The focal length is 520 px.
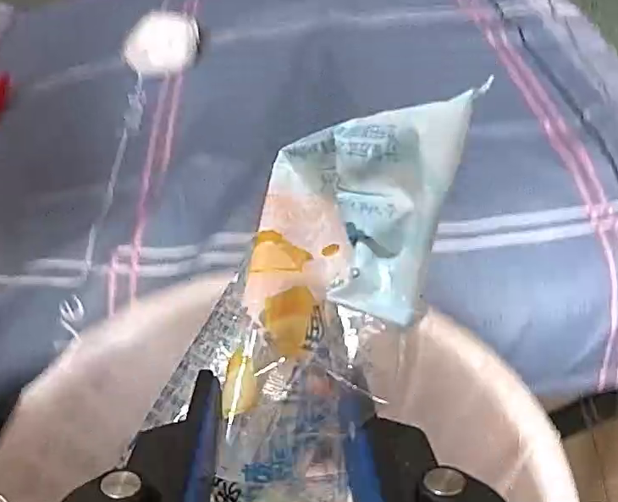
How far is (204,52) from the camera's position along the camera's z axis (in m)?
0.521

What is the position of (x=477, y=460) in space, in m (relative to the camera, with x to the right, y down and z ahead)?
(0.076, 0.093, 0.210)

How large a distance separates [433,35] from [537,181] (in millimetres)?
222

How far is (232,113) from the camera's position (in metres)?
0.437

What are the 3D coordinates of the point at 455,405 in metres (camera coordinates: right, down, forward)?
(0.064, 0.067, 0.215)

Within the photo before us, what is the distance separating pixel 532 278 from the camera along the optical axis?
0.309 m

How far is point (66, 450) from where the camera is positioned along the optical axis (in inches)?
10.10

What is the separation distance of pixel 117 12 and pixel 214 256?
506 mm

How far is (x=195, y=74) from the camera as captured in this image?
491mm

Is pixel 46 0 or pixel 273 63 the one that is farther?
pixel 46 0

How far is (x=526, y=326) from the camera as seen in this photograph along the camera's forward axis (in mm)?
305

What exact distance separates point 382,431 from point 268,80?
0.420 metres

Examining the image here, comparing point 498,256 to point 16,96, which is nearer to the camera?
point 498,256

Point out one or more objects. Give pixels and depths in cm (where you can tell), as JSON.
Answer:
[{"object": "open white trash bin", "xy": [511, 406], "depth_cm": 18.9}, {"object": "clear snack wrapper", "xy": [333, 296]}]

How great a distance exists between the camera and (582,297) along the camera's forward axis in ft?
0.999

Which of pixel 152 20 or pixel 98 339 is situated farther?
pixel 152 20

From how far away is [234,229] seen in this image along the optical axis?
13.62 inches

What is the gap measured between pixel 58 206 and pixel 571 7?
58.3cm
